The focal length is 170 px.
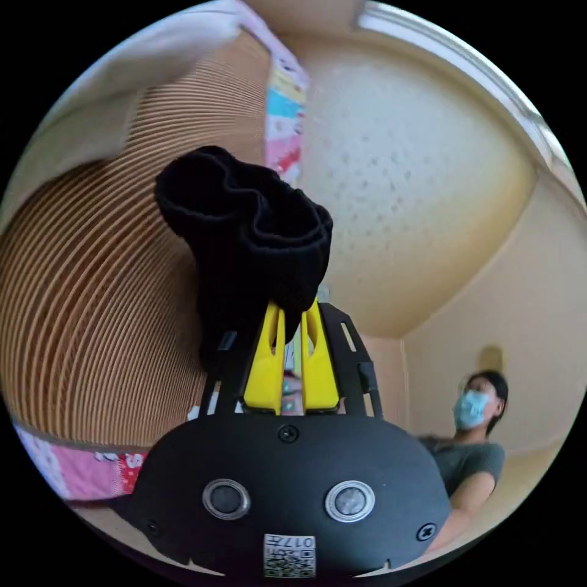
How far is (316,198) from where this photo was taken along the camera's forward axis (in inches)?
44.72
